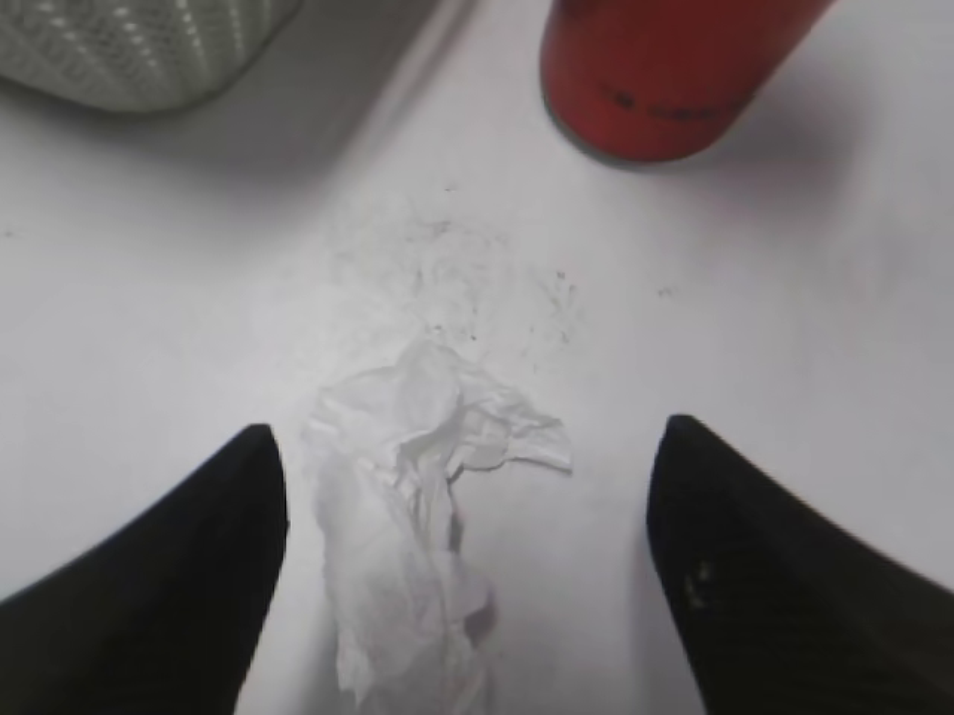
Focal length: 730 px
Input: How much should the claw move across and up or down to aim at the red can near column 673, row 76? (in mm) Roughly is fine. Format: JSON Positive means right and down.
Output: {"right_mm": 41, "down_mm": -59}
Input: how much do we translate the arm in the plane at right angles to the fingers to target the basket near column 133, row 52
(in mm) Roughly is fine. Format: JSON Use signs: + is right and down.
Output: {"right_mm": -62, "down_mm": -63}
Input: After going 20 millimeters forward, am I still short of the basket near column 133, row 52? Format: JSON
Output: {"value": true}
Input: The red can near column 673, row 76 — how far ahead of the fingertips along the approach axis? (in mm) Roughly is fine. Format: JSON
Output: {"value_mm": 53}
